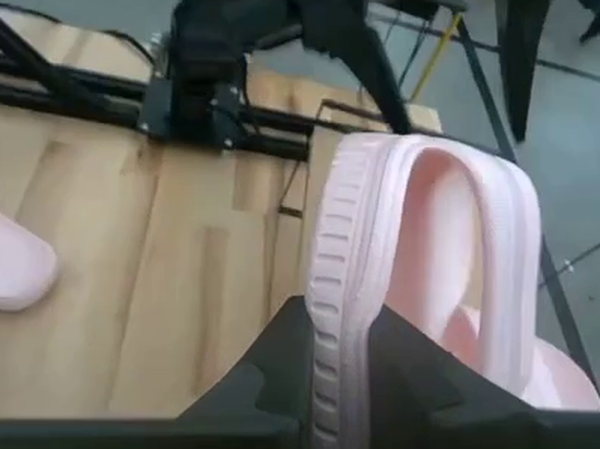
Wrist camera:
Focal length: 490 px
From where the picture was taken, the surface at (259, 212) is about 24.1 in away.
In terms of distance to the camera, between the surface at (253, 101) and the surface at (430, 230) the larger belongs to the surface at (253, 101).
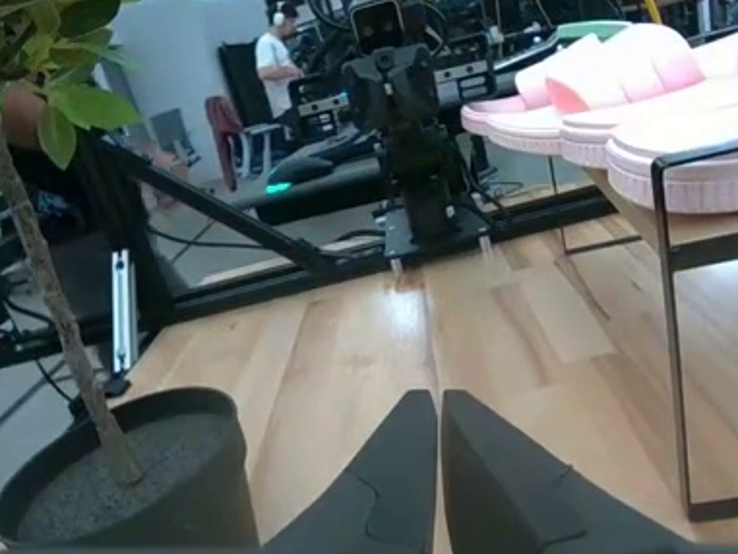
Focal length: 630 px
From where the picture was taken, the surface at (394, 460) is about 3.0 in away.
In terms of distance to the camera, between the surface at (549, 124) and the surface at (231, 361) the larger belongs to the surface at (231, 361).
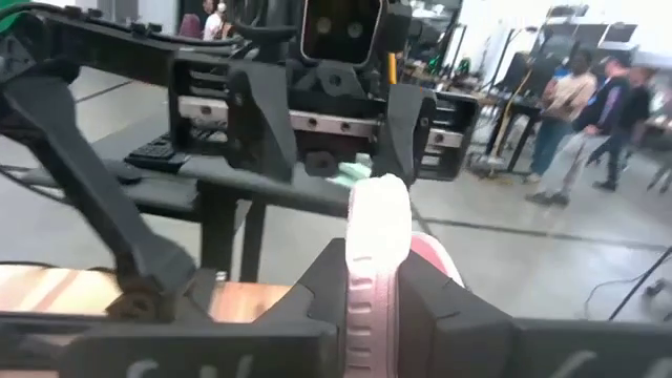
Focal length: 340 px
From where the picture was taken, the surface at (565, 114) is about 154.8 in away.
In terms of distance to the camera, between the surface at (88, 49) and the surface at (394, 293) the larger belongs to the surface at (88, 49).
